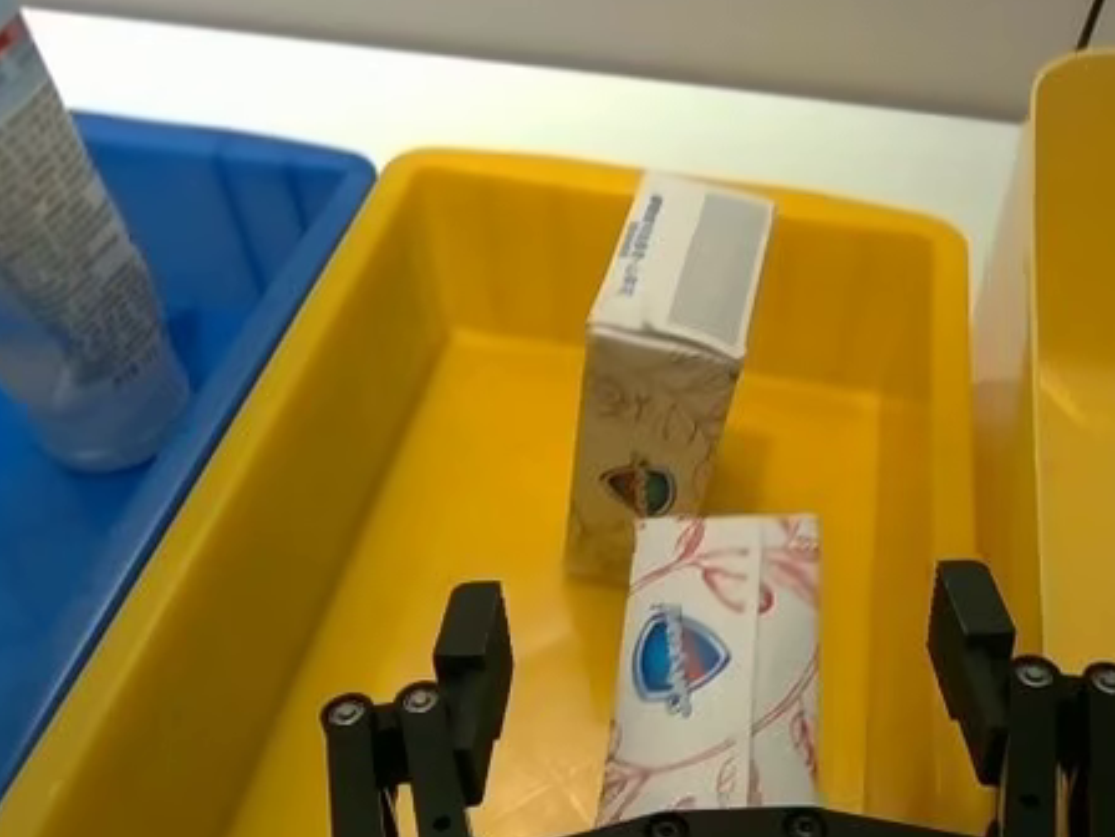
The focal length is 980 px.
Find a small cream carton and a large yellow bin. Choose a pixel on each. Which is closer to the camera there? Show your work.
Small cream carton: at (673, 312), depth: about 18.9 cm
Large yellow bin: at (389, 469), depth: about 30.4 cm
Depths: 18.9 < 30.4
Closer: small cream carton
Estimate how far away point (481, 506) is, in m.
0.302
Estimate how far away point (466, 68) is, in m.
0.447
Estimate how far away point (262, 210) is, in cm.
30.6
